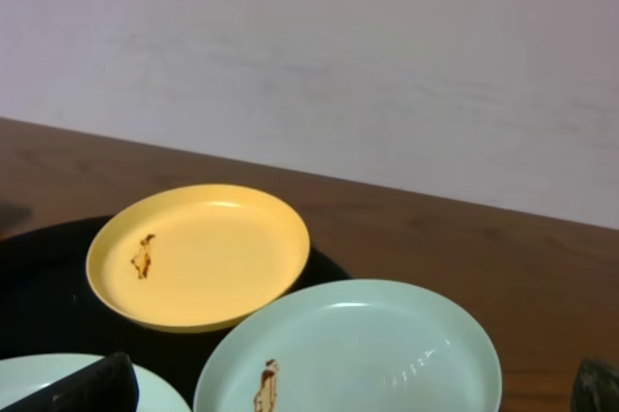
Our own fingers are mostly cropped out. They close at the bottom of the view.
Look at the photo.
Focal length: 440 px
- Distance of the yellow plate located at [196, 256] from the gripper fingertips?
a: 681 millimeters b: 153 millimeters c: 323 millimeters
- c
